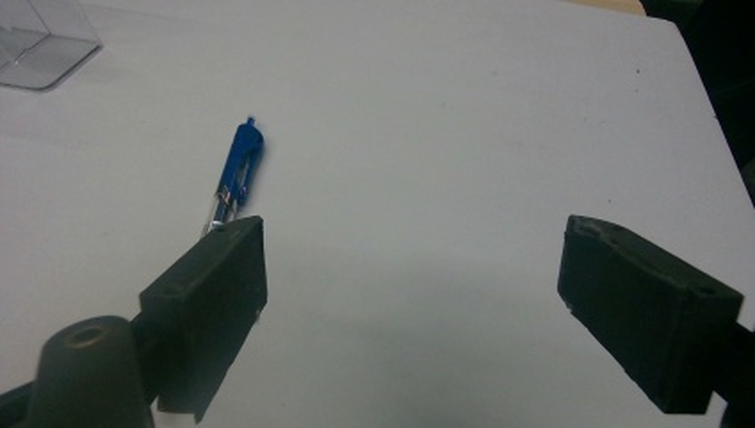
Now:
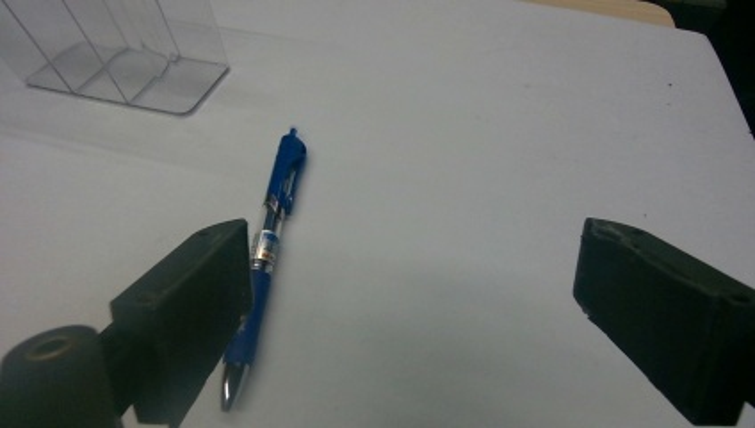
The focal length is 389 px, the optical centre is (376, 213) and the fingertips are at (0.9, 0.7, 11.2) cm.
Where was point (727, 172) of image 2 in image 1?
[693, 157]
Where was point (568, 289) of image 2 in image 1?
[553, 285]
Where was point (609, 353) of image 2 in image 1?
[591, 347]
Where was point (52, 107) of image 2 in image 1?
out of view
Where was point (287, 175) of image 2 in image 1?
[242, 165]
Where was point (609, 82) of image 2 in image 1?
[578, 69]
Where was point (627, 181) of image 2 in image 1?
[596, 167]
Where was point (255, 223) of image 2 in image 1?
[205, 215]
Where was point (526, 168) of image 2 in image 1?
[495, 156]
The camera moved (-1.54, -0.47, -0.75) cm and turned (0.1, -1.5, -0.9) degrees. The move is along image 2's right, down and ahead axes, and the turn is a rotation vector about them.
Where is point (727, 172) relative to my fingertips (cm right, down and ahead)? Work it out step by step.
Same point in image 1: (693, 157)
Lens distortion: small
With the camera's turn undone = (693, 157) rotated by (-0.1, 1.5, 0.9) degrees = (711, 162)
Shift in x = 711 - 727 = -16 px
Pixels from centre = 711 - 376 = 335 px
Depth = (focal length * move right - pixels from centre * move ahead) / shift = (389 * (-1.54) - 335 * (-0.75)) / (-16) = (-599.06 - (-251.25)) / (-16) = -347.81 / (-16) = 21.7 cm
Right of the camera: about 19.8 cm
Down from the camera: about -2.3 cm
From the fingertips = (right, down, depth) - fingertips = (19.8, -2.3, 21.7) - (0.9, 0.7, 11.2) = (18.9, -3.0, 10.5) cm
Between the fingers? no
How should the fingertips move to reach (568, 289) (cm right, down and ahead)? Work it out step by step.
Same point in image 1: (553, 285)
Lens distortion: small
With the camera's turn undone = (553, 285) rotated by (-0.1, 1.5, 0.9) degrees = (564, 289)
Shift in x = 564 - 568 = -4 px, too small to triangulate
Estimated depth: about 17.3 cm
Right of the camera = (x - centre x) * depth / focal length = (568 - 376) * 17.3 / 389 = 8.5 cm
Down from the camera = (y - centre y) * depth / focal length = (289 - 213) * 17.3 / 389 = 3.4 cm
From the fingertips = (right, down, depth) - fingertips = (8.5, 3.4, 17.3) - (0.9, 0.7, 11.2) = (7.6, 2.7, 6.1) cm
Between the fingers? no
